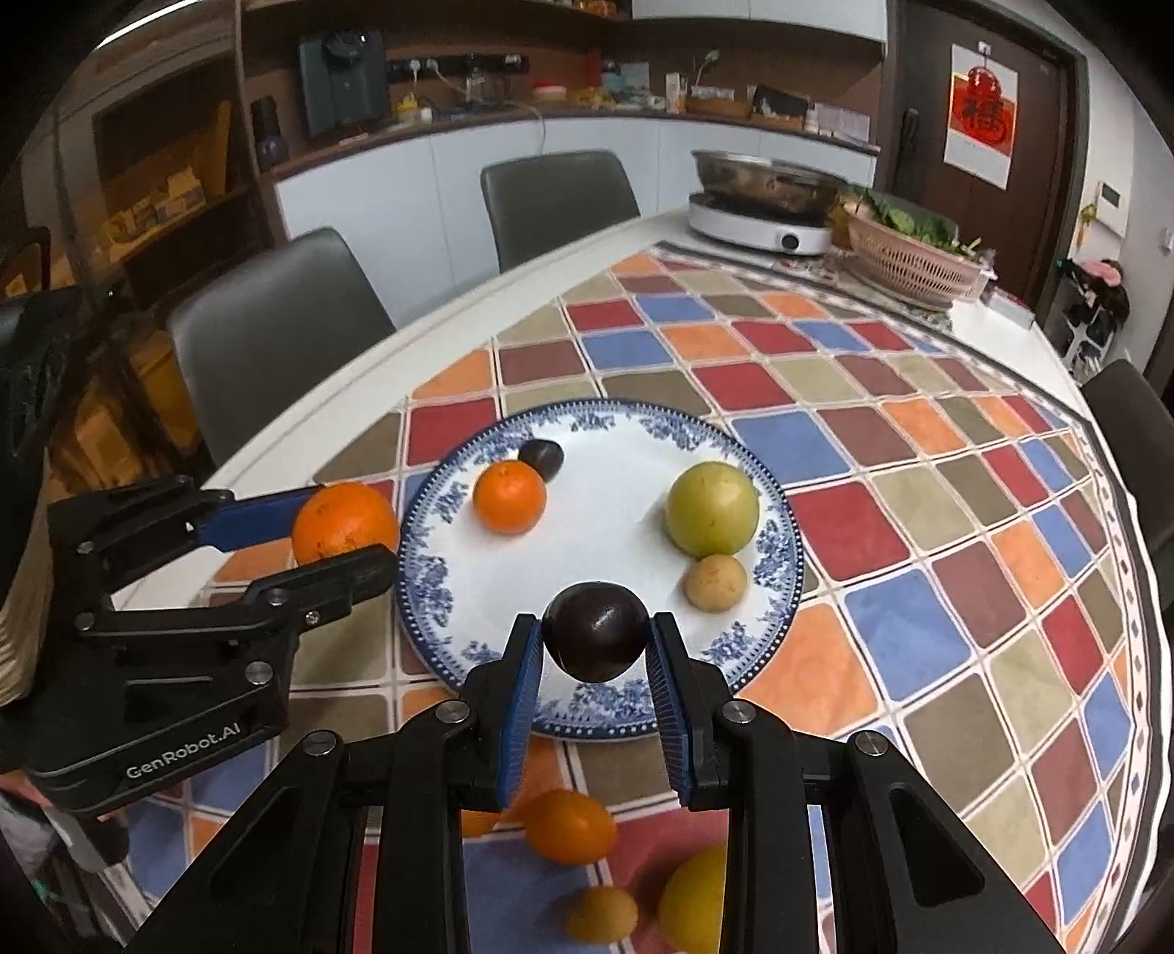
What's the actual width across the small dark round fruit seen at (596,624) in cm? about 2.7 cm
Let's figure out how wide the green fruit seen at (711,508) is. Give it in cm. about 4.8 cm
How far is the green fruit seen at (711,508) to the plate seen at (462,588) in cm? about 13.1 cm
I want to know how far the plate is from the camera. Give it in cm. about 22.4 cm
